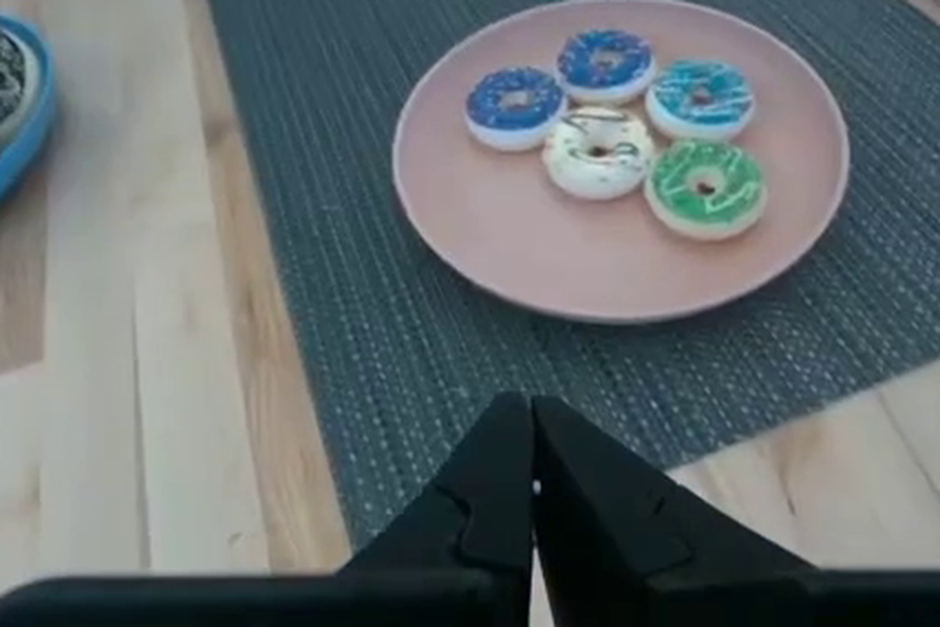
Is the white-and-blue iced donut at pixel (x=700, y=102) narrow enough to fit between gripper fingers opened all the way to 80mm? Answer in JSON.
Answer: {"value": true}
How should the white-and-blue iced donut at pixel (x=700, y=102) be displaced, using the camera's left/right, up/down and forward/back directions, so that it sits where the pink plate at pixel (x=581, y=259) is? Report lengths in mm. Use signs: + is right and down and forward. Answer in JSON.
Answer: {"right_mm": -59, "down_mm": 73, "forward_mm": -22}
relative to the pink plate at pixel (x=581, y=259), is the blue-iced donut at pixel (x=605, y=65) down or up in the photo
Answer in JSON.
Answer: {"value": "up"}
